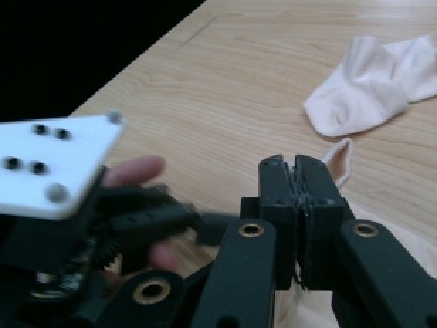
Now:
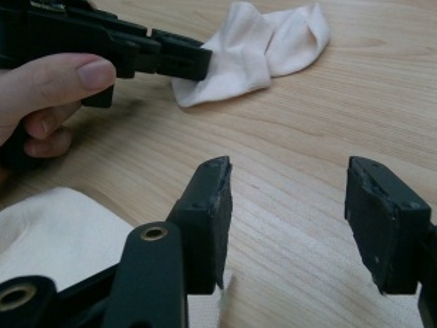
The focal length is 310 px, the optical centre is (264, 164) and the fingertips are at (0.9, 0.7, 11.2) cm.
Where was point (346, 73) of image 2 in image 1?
out of view
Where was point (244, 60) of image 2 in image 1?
[374, 89]
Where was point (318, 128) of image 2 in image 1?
out of view
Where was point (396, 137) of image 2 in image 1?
out of view
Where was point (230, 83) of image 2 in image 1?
[369, 112]
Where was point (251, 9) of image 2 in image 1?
[375, 42]
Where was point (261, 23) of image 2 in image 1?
[384, 54]
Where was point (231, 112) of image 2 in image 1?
[373, 136]
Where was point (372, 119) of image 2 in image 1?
out of view
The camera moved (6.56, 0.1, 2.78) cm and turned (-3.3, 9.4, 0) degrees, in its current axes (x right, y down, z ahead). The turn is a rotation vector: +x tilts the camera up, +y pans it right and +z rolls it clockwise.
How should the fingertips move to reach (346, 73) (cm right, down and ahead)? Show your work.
In image 1: out of view, so can't triangulate
Depth ≈ 21.1 cm
Right of the camera = (x - centre x) · depth / focal length = (346 - 264) · 21.1 / 310 = 5.6 cm
Down from the camera = (y - centre y) · depth / focal length = (73 - 164) · 21.1 / 310 = -6.2 cm
From the fingertips = (right, down, depth) - fingertips = (5.6, -6.2, 21.1) - (0.9, 0.7, 11.2) = (4.7, -6.9, 9.9) cm
If I closed now, would that point be between the fingertips? no
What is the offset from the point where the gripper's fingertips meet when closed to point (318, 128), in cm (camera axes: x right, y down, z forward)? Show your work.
In image 1: out of view, so can't triangulate
Depth ≈ 18.9 cm
Right of the camera = (x - centre x) · depth / focal length = (318 - 264) · 18.9 / 310 = 3.3 cm
Down from the camera = (y - centre y) · depth / focal length = (128 - 164) · 18.9 / 310 = -2.2 cm
From the fingertips = (right, down, depth) - fingertips = (3.3, -2.2, 18.9) - (0.9, 0.7, 11.2) = (2.4, -2.9, 7.7) cm
If I closed now, would that point be between the fingertips? no
